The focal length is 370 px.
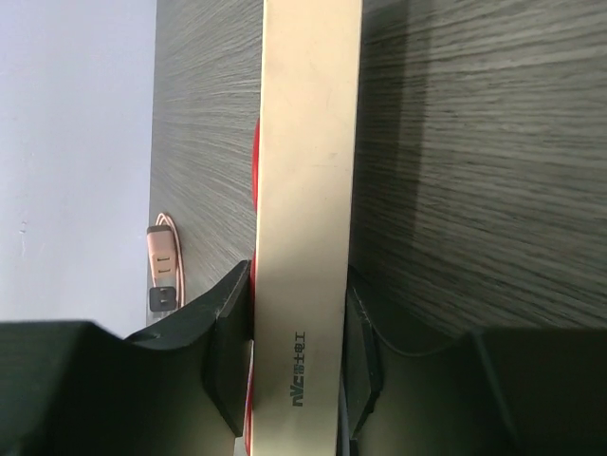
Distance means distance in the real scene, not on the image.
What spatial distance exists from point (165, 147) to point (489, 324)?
0.45 metres

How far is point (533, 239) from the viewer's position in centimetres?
9.2

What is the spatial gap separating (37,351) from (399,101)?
0.412 ft

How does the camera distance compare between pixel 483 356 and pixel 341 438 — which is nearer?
pixel 483 356

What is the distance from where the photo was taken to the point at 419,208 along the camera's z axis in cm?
12.3

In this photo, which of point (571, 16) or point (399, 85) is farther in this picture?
point (399, 85)

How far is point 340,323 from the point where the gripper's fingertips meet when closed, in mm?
41

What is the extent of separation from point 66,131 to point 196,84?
12.64 inches

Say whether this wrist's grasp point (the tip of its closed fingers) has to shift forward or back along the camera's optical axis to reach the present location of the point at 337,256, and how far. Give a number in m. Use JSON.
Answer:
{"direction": "back", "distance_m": 0.039}

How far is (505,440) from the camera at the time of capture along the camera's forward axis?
33 mm

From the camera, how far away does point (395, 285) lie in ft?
0.44

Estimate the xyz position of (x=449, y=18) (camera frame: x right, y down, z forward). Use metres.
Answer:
(0.044, -0.063, 0.112)

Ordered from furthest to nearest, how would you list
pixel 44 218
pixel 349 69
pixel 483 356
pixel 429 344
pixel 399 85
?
1. pixel 44 218
2. pixel 399 85
3. pixel 349 69
4. pixel 429 344
5. pixel 483 356

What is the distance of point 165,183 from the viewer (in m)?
0.47

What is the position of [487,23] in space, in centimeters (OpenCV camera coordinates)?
(5.0, -5.6, 10.2)

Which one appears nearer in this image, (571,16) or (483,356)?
(483,356)

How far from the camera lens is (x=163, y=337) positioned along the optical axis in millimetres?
73

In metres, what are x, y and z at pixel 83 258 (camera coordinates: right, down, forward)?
(-0.361, 0.051, 0.603)

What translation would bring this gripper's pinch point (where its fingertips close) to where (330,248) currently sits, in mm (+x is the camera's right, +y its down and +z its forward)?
(10, -12, -39)

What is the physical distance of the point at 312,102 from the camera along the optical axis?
105 millimetres

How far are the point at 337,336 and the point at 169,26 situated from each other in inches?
18.07

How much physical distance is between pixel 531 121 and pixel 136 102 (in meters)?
0.60

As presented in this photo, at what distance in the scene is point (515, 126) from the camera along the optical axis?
0.10 meters

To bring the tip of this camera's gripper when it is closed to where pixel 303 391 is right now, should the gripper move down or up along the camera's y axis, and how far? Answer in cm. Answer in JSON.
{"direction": "down", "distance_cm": 3.3}

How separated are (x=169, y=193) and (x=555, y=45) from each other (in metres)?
0.42

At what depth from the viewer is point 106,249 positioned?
0.61 metres

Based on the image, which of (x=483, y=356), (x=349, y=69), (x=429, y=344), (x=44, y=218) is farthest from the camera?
(x=44, y=218)
